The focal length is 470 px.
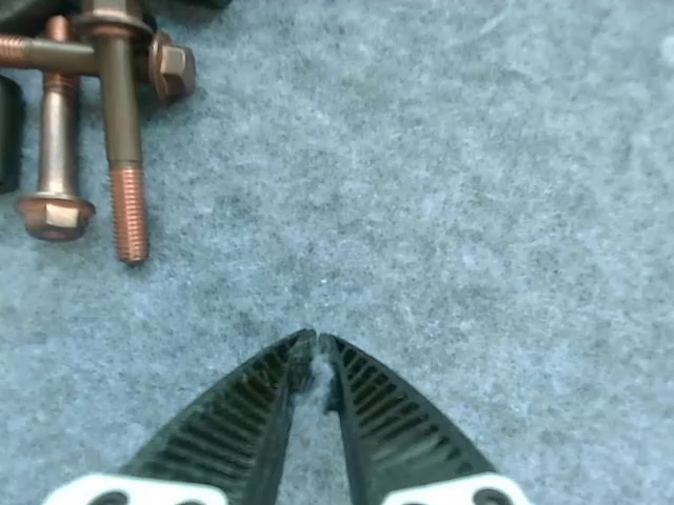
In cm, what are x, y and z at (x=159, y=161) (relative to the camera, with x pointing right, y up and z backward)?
(-5.9, 2.8, -14.8)

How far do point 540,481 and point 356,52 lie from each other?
0.14 m

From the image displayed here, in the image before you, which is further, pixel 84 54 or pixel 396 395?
pixel 84 54

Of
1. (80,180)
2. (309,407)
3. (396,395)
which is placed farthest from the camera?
(80,180)

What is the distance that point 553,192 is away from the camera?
0.453ft

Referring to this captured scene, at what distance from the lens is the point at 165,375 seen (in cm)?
13.8

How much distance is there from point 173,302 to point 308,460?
60mm

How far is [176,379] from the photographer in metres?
0.14

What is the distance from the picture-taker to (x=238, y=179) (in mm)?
145

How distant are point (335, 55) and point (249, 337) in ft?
0.30

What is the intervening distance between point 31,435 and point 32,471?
1.0 centimetres

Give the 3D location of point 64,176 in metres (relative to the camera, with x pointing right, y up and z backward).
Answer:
(-0.084, 0.023, -0.141)

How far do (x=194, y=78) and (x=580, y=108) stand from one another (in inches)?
4.63

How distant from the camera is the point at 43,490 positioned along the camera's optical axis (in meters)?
0.14

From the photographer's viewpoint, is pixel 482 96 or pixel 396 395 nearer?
pixel 396 395

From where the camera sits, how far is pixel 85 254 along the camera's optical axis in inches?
5.71

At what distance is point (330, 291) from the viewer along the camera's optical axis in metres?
0.14

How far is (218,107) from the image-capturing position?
0.15m

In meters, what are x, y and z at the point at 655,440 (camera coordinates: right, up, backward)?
(0.082, -0.050, -0.127)

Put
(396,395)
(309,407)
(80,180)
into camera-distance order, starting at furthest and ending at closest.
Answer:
(80,180) → (309,407) → (396,395)

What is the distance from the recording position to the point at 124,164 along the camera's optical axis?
13.6cm

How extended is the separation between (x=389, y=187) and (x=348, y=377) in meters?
0.06
